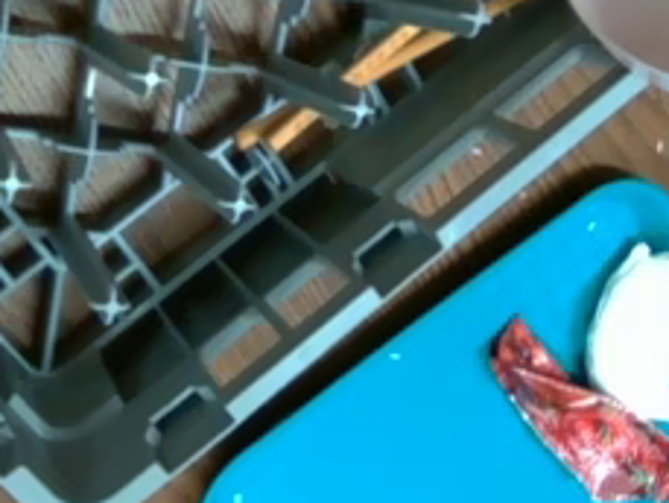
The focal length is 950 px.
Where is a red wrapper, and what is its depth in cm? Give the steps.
Position in the image: (609, 445)
Endpoints: (560, 457), (607, 397)
Apparent size = sqrt((607 - 560)**2 + (457 - 397)**2) = 76 px
Actual size ~ 4.1 cm
Distance from the camera = focal length * actual size / apparent size = 950 * 4.1 / 76 = 51.2 cm
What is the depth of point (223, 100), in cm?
39.5
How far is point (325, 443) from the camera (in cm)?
46.8
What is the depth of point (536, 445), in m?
0.524
